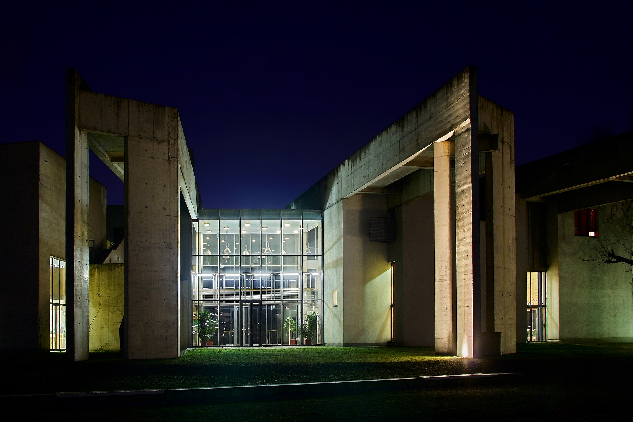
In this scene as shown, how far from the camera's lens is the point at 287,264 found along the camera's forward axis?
2686cm

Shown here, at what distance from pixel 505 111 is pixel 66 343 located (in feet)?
45.1

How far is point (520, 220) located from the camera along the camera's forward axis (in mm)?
25547

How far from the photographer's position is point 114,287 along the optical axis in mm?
22562

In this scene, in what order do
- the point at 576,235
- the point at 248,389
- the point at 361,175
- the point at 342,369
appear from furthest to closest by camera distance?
the point at 576,235, the point at 361,175, the point at 342,369, the point at 248,389

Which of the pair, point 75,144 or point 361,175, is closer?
point 75,144

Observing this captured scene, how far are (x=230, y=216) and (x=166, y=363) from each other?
14.1 meters

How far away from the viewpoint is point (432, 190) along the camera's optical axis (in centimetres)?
2089

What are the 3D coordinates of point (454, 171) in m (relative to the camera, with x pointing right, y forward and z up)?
(4.58, 18.53, 1.31)

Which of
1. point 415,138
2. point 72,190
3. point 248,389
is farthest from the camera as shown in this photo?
point 415,138

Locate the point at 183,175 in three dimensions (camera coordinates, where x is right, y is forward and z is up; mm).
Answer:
(-4468, 18781, 1187)

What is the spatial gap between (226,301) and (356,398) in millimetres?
18247

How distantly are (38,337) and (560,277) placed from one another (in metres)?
21.9

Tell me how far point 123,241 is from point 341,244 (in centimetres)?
1193

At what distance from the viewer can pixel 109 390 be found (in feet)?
27.8

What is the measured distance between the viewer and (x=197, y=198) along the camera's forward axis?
3156cm

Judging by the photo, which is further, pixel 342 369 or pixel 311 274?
pixel 311 274

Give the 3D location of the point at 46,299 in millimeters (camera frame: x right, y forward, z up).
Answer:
(-9765, 20172, -3195)

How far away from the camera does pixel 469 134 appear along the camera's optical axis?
46.4 ft

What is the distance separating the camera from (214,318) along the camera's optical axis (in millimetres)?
25547

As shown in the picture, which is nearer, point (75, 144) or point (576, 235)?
point (75, 144)

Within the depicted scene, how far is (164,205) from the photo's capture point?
600 inches

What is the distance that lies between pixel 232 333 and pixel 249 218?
5428 millimetres
